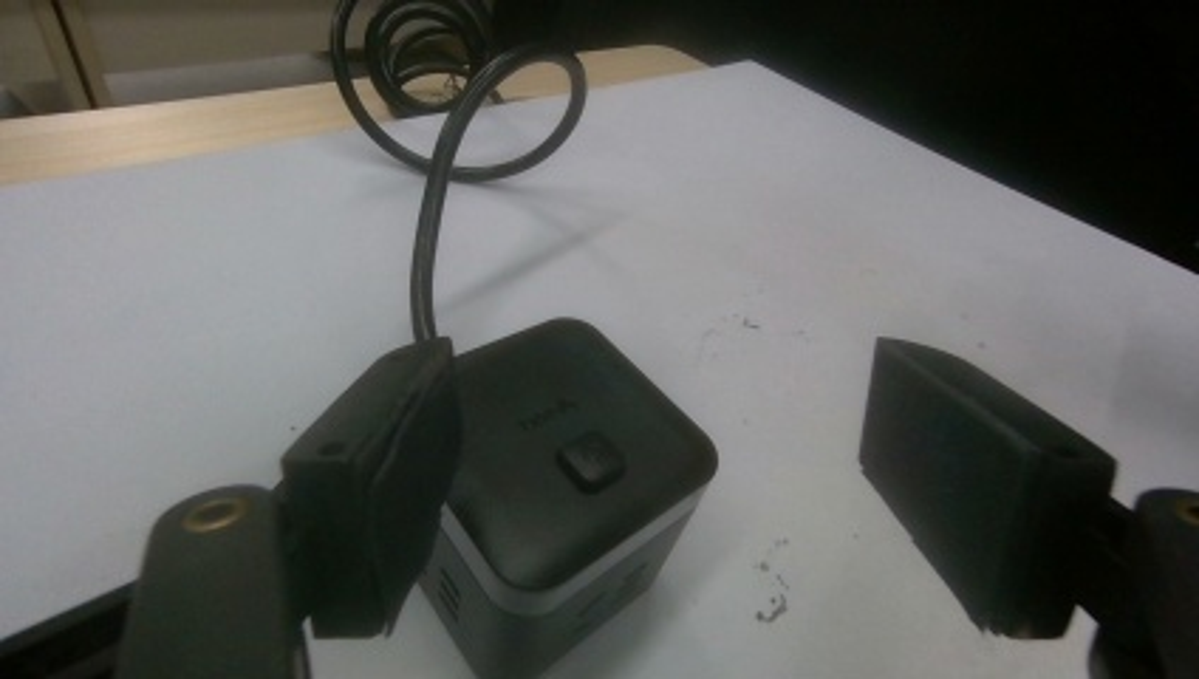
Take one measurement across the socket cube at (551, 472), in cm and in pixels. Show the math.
Real size ≈ 7.5 cm
Endpoints: (428, 596), (644, 380)
Apparent size = √((644 − 428)² + (596 − 380)²) = 305 px
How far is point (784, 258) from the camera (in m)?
0.32
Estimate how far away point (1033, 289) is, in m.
0.35
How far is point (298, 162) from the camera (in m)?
0.29
